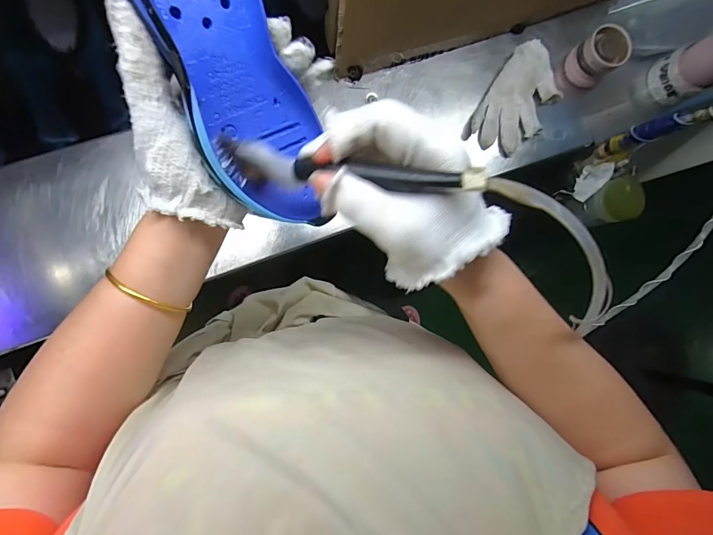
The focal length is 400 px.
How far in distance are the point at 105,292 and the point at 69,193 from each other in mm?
396

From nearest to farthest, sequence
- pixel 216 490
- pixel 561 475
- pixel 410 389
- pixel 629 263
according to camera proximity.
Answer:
pixel 216 490
pixel 561 475
pixel 410 389
pixel 629 263

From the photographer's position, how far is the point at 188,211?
25.7 centimetres

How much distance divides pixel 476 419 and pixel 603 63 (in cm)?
64.3

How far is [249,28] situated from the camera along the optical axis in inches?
9.80

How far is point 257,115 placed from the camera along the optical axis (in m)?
0.268

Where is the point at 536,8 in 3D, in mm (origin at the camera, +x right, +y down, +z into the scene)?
(288, -413, 632)

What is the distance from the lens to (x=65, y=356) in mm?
255

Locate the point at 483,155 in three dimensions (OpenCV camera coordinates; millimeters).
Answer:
(205, -181, 641)

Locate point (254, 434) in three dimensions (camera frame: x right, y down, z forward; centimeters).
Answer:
(-4.8, 7.9, 18.8)

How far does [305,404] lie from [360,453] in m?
0.040

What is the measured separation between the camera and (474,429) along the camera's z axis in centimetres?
20.4

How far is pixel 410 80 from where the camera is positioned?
62.3 centimetres

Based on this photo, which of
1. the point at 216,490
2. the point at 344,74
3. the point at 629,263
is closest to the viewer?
the point at 216,490

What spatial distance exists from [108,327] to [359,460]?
7.47 inches

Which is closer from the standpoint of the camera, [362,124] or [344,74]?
[362,124]

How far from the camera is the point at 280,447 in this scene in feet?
0.601

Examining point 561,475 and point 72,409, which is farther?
point 72,409

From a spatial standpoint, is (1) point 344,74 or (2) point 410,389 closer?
(2) point 410,389

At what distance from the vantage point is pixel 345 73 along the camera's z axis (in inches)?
23.43

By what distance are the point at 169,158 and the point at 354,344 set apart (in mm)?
170

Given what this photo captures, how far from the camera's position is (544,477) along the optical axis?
0.608 ft

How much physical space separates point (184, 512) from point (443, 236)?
0.175 meters
